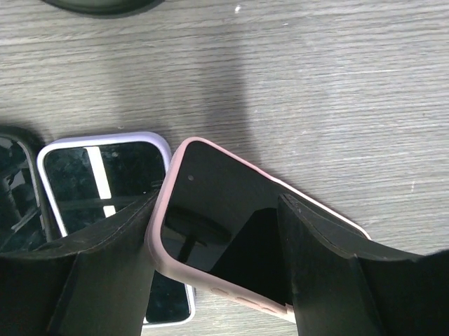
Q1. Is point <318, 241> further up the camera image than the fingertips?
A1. No.

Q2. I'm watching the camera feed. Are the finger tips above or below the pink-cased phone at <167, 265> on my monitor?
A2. In the image, the finger tips are above the pink-cased phone at <167, 265>.

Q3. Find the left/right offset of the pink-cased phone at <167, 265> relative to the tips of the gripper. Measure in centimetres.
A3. Just about 1.8 centimetres to the left.

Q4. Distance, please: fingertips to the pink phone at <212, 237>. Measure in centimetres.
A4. 3.3 centimetres in a straight line.

